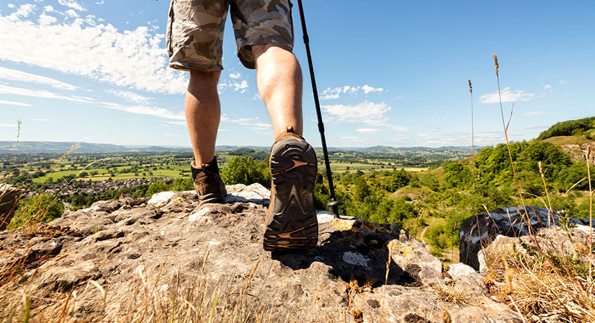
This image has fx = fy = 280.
> Find the true width of the brown hiking boot at (291, 194).
[1] 10.7 cm [2] 21.9 cm
[1]
> How much length does the brown hiking boot at (291, 194) have?
[1] 49.1 cm [2] 31.1 cm [3] 19.7 cm
[2]
